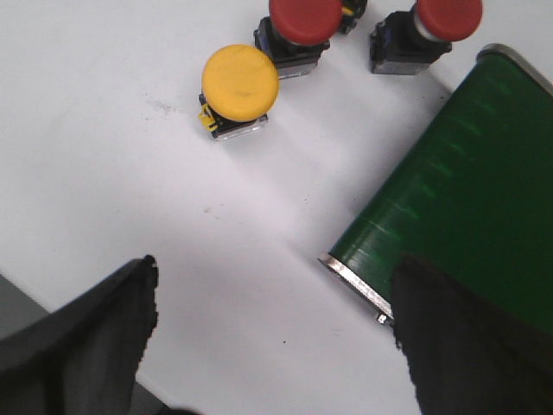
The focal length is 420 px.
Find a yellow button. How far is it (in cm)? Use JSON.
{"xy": [240, 77], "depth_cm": 20.9}
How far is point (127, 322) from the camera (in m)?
0.099
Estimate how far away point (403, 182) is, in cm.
22.6
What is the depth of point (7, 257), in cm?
25.5
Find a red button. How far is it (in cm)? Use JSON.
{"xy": [306, 22], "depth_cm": 21.7}
